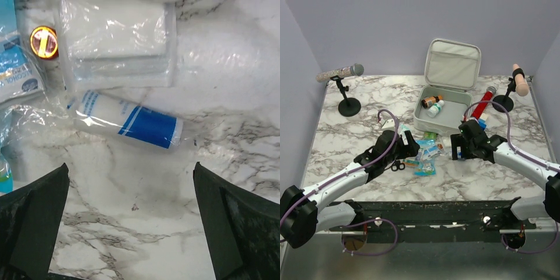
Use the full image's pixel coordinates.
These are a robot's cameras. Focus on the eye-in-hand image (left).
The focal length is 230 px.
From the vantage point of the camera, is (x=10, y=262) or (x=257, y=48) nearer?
(x=10, y=262)

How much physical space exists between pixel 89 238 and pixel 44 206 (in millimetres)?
156

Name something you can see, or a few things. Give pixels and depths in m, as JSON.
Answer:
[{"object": "tube", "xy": [127, 120], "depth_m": 0.190}, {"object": "gauze pack", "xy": [118, 41], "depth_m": 0.172}]

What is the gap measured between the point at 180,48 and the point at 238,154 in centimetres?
10.6

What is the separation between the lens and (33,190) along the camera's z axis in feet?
0.335

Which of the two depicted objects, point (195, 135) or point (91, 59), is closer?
point (91, 59)

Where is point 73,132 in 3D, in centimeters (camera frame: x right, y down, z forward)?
(-6.2, -0.7, 21.3)

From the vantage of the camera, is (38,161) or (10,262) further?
(38,161)

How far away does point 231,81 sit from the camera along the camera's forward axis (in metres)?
0.189

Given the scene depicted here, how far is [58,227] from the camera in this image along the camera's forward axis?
12.9 cm

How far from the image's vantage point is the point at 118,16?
16.8 cm

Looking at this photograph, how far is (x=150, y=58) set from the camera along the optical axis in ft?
0.585

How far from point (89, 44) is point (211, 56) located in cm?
9.7

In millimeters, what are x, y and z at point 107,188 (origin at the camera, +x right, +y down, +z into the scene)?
(-32, 48, 227)

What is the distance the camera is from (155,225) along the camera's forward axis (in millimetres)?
235

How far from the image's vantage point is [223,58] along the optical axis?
184 mm

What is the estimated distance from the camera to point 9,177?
0.710 ft

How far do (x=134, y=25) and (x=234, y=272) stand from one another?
0.535 feet
